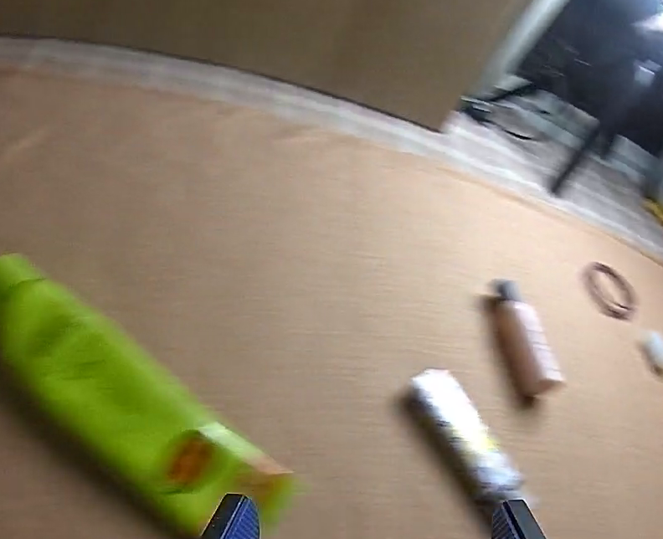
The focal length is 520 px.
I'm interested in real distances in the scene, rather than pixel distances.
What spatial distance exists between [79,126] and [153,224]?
0.093 metres

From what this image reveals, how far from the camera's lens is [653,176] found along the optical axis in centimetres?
52.9

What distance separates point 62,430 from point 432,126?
0.345 meters

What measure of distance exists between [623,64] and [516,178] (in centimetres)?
16.2

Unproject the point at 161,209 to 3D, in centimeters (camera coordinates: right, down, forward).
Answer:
(-8.7, -3.3, 25.6)

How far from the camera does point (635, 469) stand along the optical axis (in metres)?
0.263

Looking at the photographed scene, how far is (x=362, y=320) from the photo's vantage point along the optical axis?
10.11 inches

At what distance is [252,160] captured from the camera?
30.2 centimetres

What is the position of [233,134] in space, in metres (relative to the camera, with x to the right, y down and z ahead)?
(-0.061, -0.086, 0.313)

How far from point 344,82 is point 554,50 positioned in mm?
222

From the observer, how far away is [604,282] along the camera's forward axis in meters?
0.370

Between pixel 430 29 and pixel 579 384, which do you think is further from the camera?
pixel 430 29

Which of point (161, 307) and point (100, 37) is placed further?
point (100, 37)

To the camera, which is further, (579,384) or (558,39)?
(558,39)

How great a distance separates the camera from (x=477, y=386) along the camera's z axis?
25.7 cm

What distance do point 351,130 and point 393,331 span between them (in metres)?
0.169

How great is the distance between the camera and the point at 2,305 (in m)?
0.169

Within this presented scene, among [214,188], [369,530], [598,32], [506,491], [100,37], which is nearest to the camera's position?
[369,530]

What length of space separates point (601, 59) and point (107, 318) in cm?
45.9

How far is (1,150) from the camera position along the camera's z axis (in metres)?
0.244

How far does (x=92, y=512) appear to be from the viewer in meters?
0.158

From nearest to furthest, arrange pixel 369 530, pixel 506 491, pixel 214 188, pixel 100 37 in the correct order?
1. pixel 369 530
2. pixel 506 491
3. pixel 214 188
4. pixel 100 37

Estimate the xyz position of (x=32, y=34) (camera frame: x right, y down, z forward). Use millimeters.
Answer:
(-227, -190, 318)
